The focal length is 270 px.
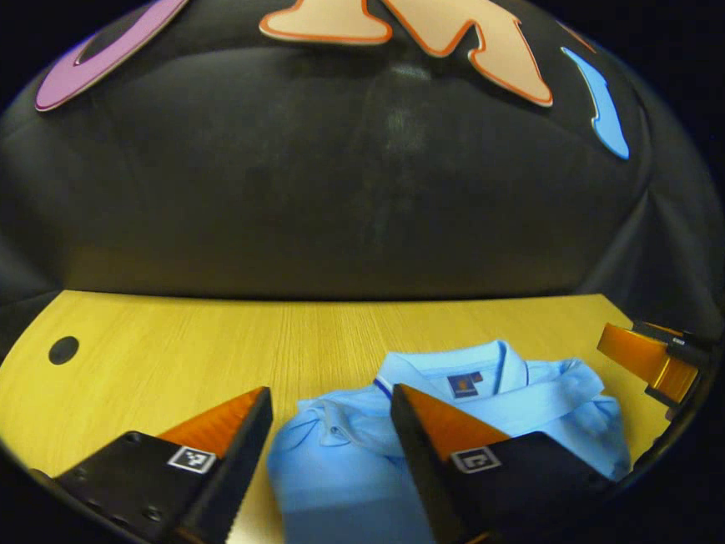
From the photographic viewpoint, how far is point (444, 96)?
188 millimetres

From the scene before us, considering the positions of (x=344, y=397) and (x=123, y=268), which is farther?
(x=123, y=268)

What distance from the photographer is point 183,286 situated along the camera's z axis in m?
0.250

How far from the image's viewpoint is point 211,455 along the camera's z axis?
0.057 m

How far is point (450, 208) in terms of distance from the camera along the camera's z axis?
261 millimetres

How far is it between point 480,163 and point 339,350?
254mm

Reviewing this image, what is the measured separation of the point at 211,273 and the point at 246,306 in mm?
57

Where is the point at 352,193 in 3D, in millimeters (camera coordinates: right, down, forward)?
(-8, -81, 232)

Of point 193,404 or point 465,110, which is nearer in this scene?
point 193,404

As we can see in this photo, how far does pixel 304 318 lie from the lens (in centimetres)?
27.0

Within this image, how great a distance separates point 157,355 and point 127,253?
0.133m

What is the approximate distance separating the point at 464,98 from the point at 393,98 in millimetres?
75

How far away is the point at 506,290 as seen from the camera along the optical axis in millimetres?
362

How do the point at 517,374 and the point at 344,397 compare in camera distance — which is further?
the point at 517,374

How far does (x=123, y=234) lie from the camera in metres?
0.192

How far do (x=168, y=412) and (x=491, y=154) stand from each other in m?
0.397

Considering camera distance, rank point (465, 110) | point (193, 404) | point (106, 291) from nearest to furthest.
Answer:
1. point (193, 404)
2. point (465, 110)
3. point (106, 291)

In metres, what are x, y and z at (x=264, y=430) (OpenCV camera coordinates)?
(-0.048, 0.091, 0.105)

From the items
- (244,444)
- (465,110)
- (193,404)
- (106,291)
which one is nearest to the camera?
(244,444)

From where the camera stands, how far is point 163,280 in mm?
239

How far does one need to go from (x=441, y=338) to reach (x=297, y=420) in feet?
0.583

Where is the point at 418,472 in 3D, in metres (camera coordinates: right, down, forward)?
(0.025, 0.090, 0.076)

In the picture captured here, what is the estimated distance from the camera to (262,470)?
0.390 ft
